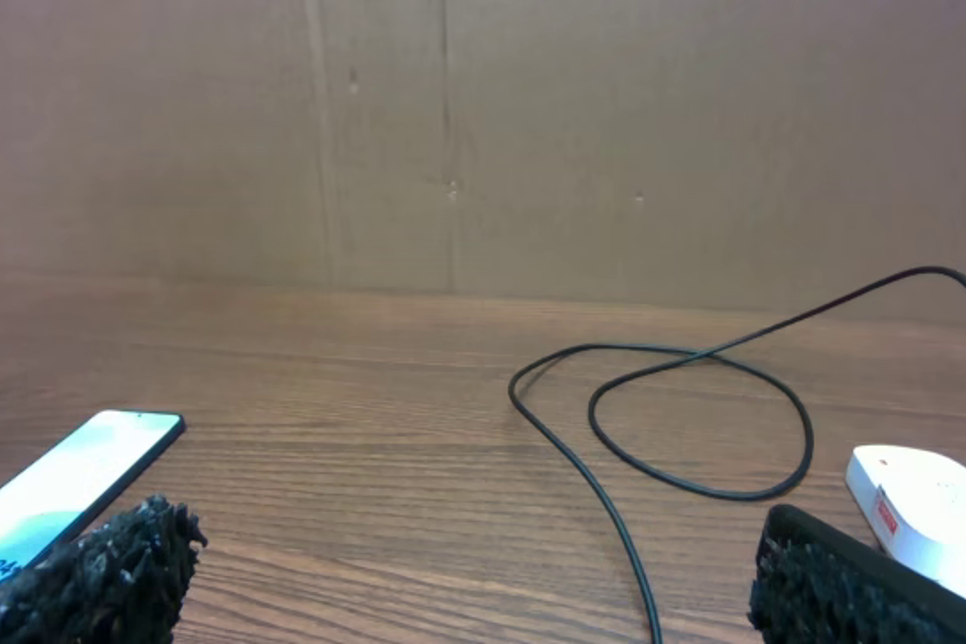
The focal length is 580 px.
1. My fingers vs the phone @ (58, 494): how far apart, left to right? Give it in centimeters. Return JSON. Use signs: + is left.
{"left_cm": 26.8}
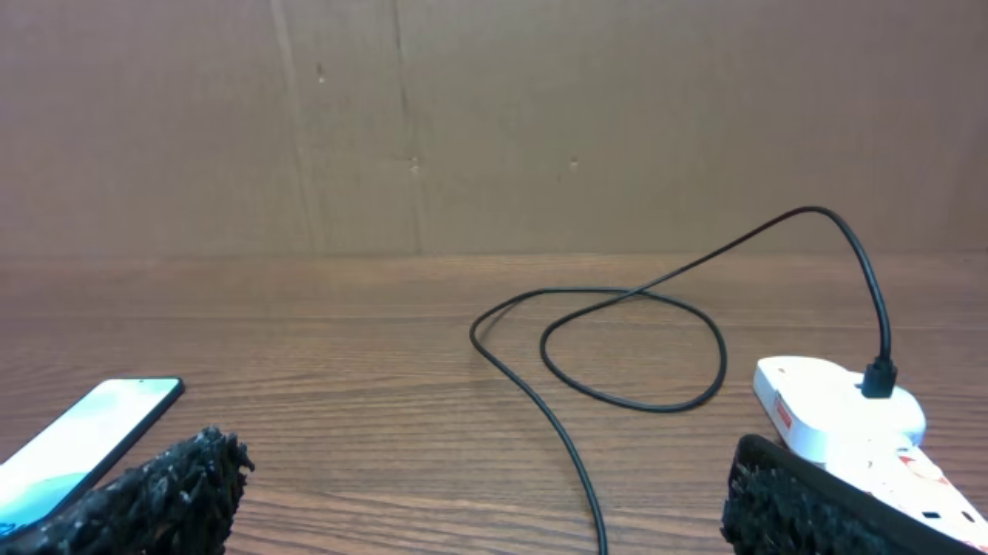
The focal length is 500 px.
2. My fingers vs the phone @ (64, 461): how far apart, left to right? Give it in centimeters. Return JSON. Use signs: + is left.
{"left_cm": 29.5}
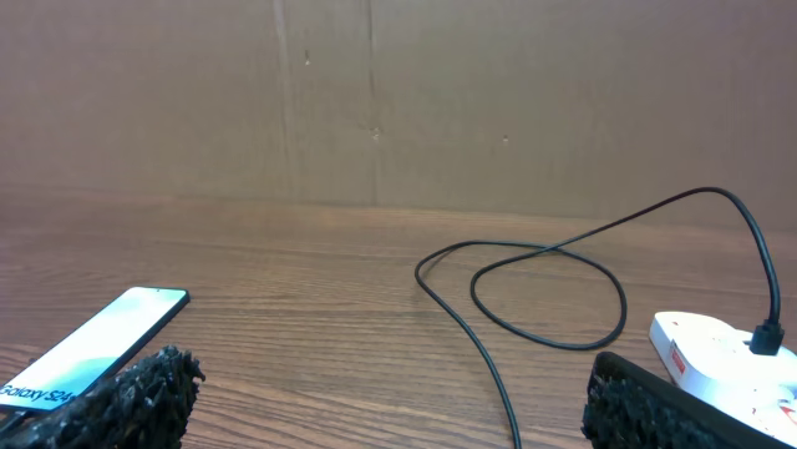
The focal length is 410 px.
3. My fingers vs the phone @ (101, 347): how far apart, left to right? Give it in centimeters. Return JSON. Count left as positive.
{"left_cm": 26.6}
